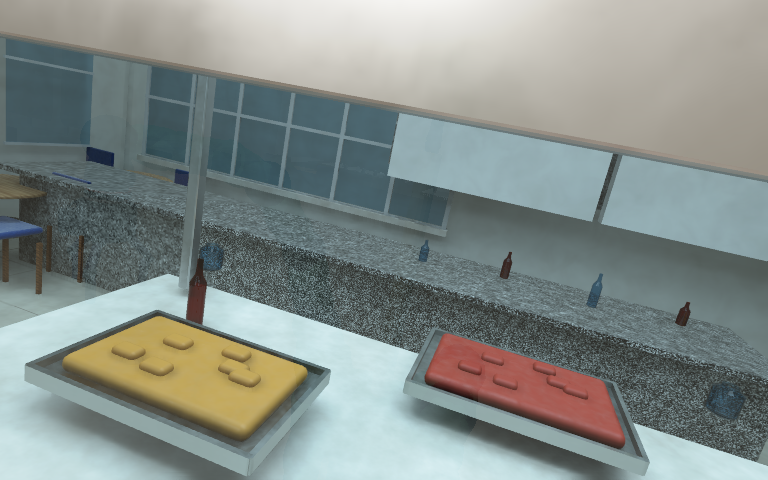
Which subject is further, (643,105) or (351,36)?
(351,36)

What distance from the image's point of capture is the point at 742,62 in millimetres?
125

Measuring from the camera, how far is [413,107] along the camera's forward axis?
15.5 centimetres

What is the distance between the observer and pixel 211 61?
0.171 meters

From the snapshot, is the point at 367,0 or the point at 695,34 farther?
the point at 367,0

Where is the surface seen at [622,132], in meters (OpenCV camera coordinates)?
(0.072, -0.032, 0.136)

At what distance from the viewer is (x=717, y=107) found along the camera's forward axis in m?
0.128

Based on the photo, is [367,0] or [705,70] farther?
[367,0]

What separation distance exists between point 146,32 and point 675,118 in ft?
0.622

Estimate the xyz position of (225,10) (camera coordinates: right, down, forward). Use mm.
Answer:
(-58, -84, 166)

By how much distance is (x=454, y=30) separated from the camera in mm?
145

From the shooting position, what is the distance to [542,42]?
5.44 inches

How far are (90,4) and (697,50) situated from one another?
21.8 cm

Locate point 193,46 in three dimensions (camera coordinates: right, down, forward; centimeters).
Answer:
(-7.3, -7.4, 17.2)

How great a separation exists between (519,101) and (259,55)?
94 millimetres

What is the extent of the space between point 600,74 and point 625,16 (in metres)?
0.017

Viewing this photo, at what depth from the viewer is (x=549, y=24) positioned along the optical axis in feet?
0.448

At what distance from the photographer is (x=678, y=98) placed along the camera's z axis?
0.130m

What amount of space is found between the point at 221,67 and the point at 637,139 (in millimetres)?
146

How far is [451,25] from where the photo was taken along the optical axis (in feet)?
0.475

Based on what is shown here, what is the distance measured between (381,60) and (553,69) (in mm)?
55
